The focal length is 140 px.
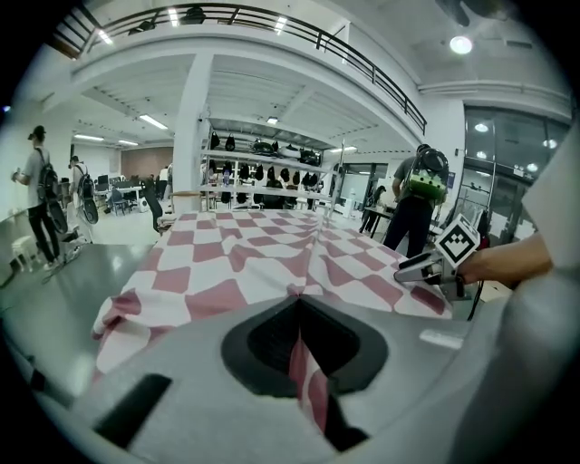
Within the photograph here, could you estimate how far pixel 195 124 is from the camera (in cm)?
103.7

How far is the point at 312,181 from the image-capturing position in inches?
101.31

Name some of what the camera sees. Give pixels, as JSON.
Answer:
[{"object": "tablecloth", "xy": [264, 254]}, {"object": "green backpack", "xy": [424, 182]}]

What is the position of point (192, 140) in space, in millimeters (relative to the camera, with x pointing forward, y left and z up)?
(1086, 1039, 965)

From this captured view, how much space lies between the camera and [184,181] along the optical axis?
1.209 meters

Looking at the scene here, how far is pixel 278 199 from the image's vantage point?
2.583 m

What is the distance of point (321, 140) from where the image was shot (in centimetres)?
175.2

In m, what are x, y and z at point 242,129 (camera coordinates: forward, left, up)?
(1.650, 0.714, 1.495)

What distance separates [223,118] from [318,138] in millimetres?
1286

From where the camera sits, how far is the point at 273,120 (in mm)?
2630

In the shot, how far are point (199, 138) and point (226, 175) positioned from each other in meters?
0.540

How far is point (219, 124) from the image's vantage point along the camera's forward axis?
1435 mm

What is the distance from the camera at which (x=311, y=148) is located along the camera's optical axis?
228.7 cm
